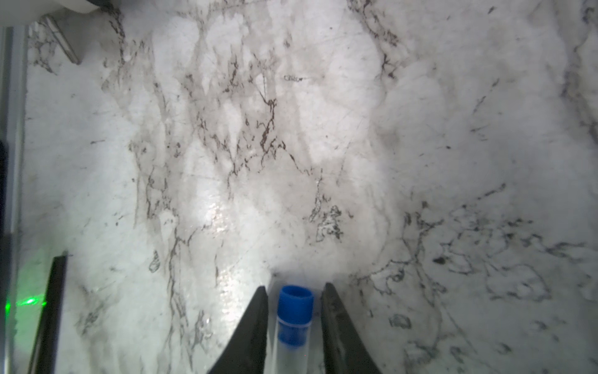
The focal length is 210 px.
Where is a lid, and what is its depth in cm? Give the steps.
Location: (296, 299)
Opposite edges: (278, 303), (312, 306)
Size in the image = √((312 - 278)² + (306 - 303)²) = 34 px
True size ≈ 1.4 cm
Distance from the camera = focal length · true size / size in the image = 210 · 1.4 / 34 = 8.6 cm
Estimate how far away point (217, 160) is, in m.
0.117
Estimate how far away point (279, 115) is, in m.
0.117
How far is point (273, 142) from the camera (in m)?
0.115
